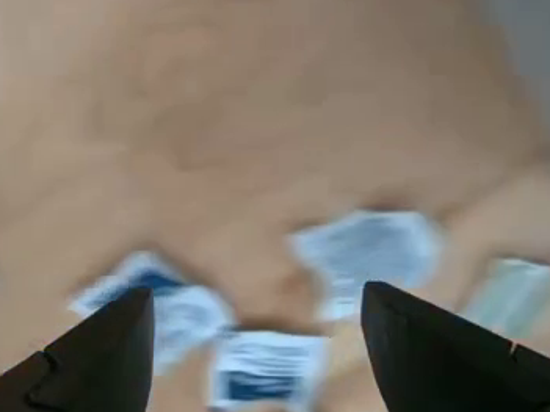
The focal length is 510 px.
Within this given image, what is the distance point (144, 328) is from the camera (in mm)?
92

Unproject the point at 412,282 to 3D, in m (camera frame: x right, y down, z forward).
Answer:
(0.055, 0.031, 0.213)

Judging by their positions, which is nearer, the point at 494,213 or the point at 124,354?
the point at 124,354

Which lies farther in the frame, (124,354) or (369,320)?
(369,320)

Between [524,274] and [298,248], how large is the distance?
97 millimetres

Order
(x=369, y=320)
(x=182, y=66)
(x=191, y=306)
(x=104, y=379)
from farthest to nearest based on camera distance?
1. (x=191, y=306)
2. (x=182, y=66)
3. (x=369, y=320)
4. (x=104, y=379)

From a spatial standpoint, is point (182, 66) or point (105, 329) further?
point (182, 66)

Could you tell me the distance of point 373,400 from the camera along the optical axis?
243mm

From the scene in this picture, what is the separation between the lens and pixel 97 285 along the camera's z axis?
18.7 centimetres

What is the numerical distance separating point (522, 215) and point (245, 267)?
0.11 meters

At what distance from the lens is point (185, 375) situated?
214 millimetres

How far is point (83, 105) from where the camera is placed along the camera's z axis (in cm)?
15.9

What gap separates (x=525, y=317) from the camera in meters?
0.24

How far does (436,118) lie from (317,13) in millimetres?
58

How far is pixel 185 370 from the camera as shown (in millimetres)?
213

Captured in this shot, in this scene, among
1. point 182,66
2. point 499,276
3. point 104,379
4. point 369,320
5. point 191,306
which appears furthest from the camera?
point 499,276

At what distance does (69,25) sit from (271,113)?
0.231ft

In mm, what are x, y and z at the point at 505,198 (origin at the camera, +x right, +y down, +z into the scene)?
(88, -3, 209)

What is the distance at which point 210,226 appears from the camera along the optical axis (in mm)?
187

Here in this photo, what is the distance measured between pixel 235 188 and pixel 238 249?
2.5 cm

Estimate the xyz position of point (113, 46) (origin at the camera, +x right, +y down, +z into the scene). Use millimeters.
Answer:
(-50, -50, 153)

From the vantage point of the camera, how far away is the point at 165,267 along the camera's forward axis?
188mm

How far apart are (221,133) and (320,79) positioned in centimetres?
3.8
